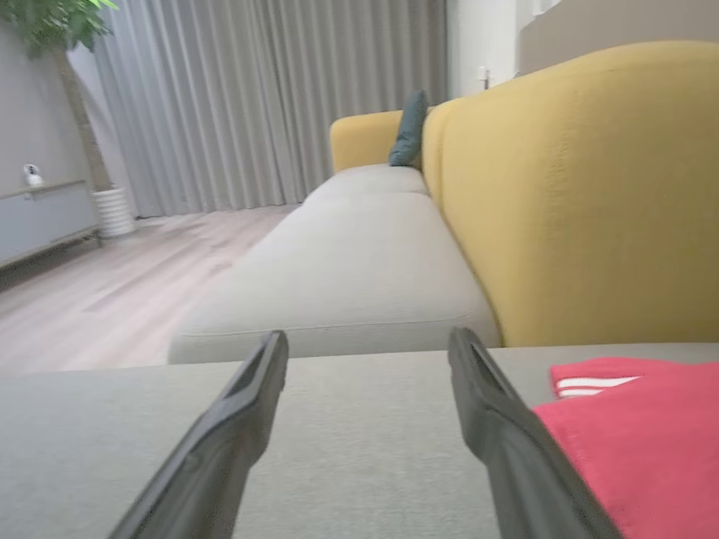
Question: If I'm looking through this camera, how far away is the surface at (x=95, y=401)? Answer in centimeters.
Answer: It's roughly 42.1cm from the lens.

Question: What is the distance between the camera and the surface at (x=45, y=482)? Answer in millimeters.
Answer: I'd say 305mm.

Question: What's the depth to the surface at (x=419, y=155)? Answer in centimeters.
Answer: The depth is 241.9cm.

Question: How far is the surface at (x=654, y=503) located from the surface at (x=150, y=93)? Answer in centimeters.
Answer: It's about 442.5cm.

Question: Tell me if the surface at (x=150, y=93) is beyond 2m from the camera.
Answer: Yes

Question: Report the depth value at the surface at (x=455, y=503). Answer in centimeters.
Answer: Around 24.6cm.

